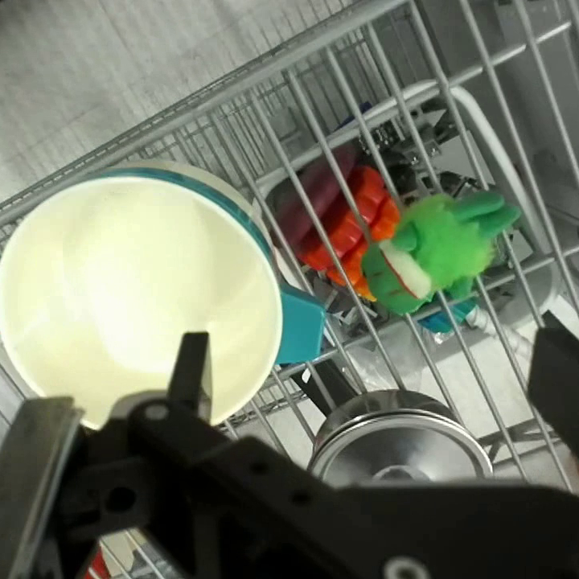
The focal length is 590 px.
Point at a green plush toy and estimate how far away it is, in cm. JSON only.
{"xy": [434, 256], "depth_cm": 27.6}
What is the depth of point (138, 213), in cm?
26.9
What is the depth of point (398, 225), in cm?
29.1
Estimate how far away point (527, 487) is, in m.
0.098
